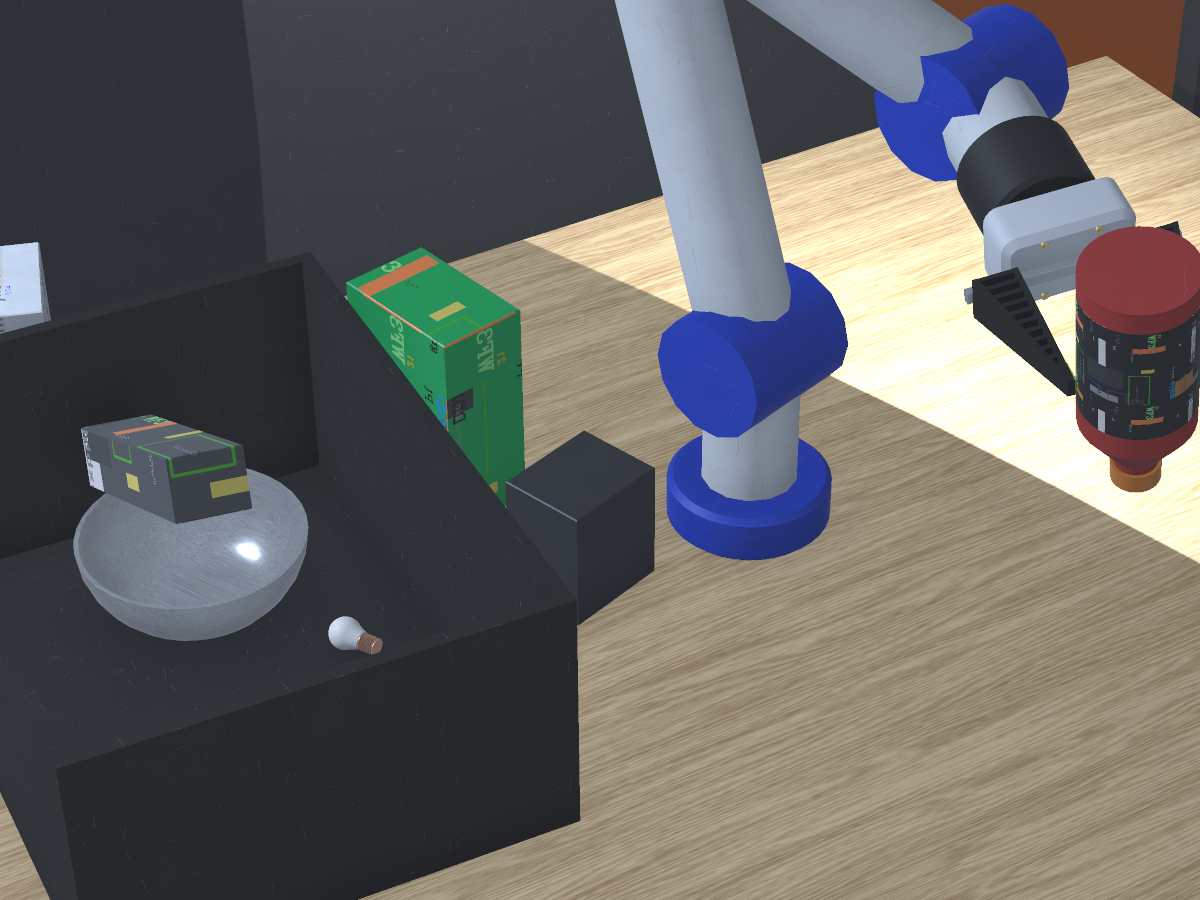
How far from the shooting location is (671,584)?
72.01 inches

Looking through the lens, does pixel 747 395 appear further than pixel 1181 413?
Yes

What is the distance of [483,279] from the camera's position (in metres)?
2.120

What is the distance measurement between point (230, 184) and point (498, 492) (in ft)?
1.825

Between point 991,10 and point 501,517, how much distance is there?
1.525ft

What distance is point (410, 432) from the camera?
5.631 ft

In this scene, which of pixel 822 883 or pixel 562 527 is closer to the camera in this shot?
pixel 822 883

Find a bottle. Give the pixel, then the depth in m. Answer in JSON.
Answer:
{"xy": [1137, 349], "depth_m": 1.516}

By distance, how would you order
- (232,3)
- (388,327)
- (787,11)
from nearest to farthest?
(787,11) < (388,327) < (232,3)

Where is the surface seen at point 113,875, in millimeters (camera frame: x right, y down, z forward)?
(-262, 229, 1507)

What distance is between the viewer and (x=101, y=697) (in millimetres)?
1740

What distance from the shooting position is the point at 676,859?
5.343ft

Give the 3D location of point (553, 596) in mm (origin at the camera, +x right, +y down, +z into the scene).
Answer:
(-26, 81, 1555)

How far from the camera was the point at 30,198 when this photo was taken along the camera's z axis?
2229 millimetres

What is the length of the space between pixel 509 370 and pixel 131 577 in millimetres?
280

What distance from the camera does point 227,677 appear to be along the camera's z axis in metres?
1.754

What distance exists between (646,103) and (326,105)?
2.162 feet

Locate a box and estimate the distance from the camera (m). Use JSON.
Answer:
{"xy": [167, 468], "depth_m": 1.633}

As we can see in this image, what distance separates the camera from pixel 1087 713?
172.6cm
